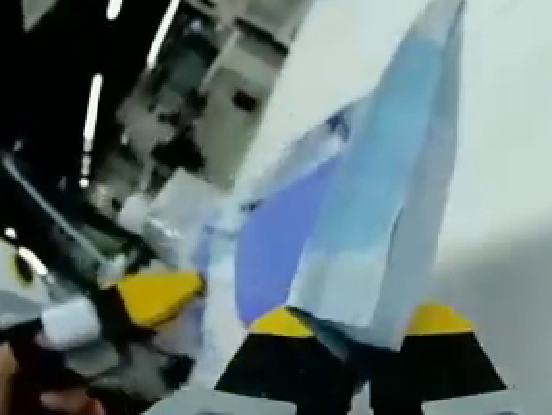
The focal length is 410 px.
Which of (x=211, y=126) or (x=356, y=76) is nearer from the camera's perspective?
(x=356, y=76)

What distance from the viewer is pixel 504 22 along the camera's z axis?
0.853 ft

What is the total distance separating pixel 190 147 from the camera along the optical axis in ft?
16.611

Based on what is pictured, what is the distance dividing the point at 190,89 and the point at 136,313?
198.32 inches

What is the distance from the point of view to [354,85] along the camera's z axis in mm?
495

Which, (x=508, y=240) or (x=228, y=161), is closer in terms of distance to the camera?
(x=508, y=240)

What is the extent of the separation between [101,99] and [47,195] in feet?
16.557

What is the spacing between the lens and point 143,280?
216mm

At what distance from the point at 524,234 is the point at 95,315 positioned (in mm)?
230

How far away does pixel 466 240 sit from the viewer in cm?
22.7

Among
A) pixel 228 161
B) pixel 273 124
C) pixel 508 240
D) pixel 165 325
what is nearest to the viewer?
pixel 508 240

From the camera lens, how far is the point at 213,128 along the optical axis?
195.80 inches

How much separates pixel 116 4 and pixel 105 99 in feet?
4.105

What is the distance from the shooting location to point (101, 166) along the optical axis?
5322mm

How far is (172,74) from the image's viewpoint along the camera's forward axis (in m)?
4.821

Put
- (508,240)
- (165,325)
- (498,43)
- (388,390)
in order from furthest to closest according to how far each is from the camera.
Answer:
(498,43) > (165,325) > (508,240) > (388,390)

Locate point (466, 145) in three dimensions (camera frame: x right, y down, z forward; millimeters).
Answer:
(130, -39, 257)

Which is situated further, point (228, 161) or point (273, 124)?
point (228, 161)

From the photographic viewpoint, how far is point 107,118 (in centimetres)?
515.6

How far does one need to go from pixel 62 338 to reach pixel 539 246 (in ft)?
0.812

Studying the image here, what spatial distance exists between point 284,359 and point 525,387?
0.141 metres

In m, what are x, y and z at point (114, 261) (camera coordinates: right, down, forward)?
(-0.253, 0.095, 0.609)

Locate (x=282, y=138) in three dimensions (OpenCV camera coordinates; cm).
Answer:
(1.1, -11.5, 67.2)
